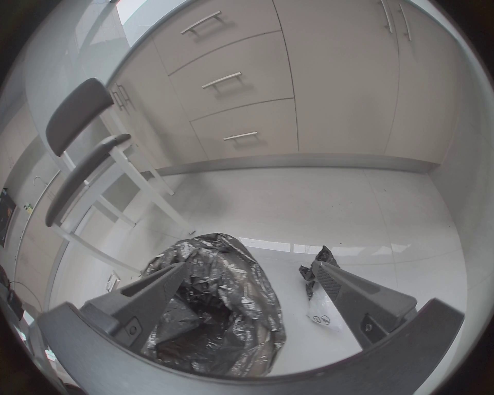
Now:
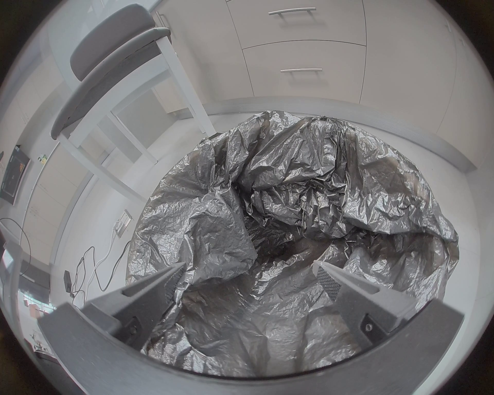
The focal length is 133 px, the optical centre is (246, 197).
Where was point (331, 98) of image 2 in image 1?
[273, 154]
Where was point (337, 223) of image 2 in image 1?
[229, 303]
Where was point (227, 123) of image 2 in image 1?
[191, 184]
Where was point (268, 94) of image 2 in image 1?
[220, 158]
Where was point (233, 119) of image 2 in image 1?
[198, 178]
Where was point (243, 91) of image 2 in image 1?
[199, 156]
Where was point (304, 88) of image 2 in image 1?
[247, 149]
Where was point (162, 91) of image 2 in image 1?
[133, 155]
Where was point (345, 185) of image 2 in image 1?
[223, 290]
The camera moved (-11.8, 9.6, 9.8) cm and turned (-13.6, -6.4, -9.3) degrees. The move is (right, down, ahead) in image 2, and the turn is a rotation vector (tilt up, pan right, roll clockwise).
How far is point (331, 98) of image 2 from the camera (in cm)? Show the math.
Match in image 1: (273, 154)
Lens distortion: too large to triangulate
Estimated depth ≈ 39.0 cm
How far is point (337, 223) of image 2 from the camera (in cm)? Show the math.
Match in image 1: (229, 303)
Lens distortion: too large to triangulate
Estimated depth ≈ 11.3 cm
